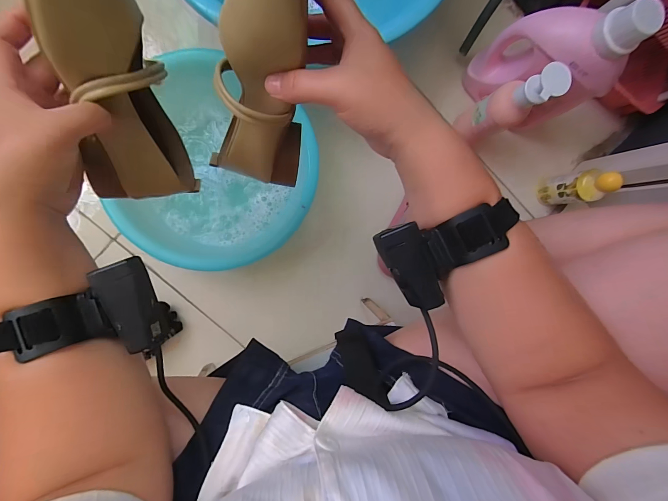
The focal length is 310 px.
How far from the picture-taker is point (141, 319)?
24.0 centimetres

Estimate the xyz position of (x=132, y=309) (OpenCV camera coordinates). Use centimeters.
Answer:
(-15.3, 4.5, 23.7)

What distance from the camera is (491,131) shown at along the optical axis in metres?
0.523

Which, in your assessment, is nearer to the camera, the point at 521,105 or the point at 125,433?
the point at 125,433

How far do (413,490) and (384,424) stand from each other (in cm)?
8.3

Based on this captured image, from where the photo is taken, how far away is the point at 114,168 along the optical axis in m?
0.295

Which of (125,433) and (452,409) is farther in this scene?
(452,409)

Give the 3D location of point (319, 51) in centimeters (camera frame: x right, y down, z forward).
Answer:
(-1.3, -17.9, 28.0)

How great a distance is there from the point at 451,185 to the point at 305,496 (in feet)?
0.690

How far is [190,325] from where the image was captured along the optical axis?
0.574m

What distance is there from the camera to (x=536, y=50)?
1.536ft

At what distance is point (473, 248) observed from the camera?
22.4cm

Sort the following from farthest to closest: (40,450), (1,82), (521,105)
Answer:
(521,105) > (1,82) > (40,450)

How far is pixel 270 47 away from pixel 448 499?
0.282 m

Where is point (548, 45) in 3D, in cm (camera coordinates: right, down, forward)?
(30.8, -29.4, 44.8)

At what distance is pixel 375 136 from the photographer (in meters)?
0.231

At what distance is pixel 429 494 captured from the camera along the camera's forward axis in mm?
155

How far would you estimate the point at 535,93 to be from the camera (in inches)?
16.66

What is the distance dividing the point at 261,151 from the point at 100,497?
0.287m

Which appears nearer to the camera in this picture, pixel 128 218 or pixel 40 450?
pixel 40 450

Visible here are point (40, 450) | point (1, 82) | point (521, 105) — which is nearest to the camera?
point (40, 450)

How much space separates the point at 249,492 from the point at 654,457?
0.212 m

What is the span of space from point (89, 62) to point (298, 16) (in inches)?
6.10
